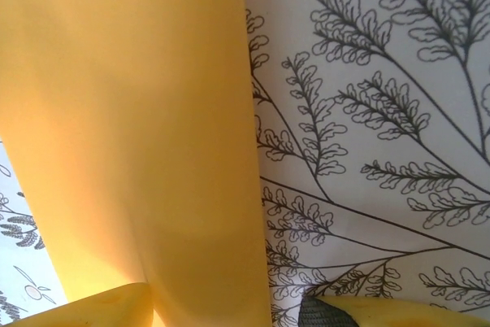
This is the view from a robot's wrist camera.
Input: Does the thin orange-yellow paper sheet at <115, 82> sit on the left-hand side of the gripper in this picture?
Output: Yes.
